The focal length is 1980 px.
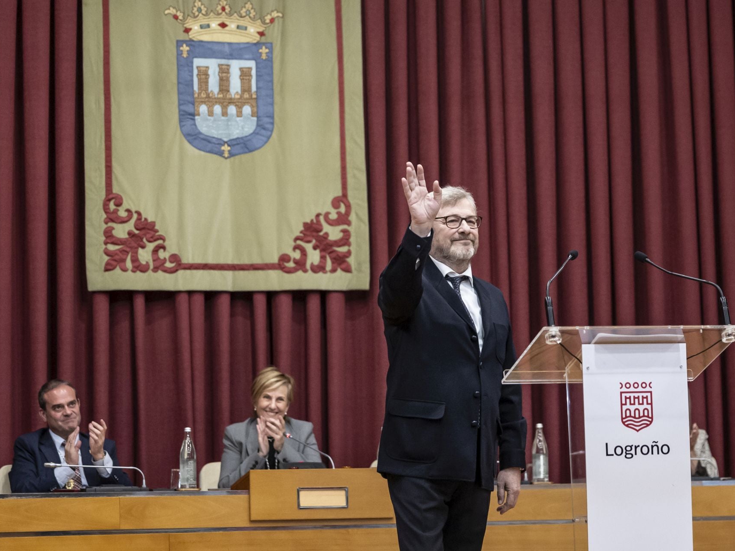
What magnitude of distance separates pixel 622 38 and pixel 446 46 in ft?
3.61

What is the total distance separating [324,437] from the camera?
10577mm

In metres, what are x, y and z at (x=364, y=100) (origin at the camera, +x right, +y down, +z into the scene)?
(-0.02, -0.97, 10.91)

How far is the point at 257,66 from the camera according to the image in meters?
10.7

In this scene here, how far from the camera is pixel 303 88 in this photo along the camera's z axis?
10.8 metres

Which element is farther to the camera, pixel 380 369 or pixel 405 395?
pixel 380 369

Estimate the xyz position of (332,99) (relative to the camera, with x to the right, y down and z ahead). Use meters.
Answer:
(-0.19, -0.95, 10.72)

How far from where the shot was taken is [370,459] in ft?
34.5

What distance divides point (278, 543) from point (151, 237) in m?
3.43

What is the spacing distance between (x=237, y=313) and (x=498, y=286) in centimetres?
145

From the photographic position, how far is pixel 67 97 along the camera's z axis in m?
10.3

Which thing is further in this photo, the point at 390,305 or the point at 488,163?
the point at 488,163

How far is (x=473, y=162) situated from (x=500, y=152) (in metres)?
0.17

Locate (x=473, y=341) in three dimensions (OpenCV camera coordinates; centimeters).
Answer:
(30, 19, 561)

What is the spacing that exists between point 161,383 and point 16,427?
80 centimetres

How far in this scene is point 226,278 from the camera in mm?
10413

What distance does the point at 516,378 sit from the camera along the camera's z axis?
215 inches

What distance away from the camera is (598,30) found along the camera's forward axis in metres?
11.3

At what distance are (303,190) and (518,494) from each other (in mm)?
4972

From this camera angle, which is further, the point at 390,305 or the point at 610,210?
the point at 610,210

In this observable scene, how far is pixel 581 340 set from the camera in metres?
5.03
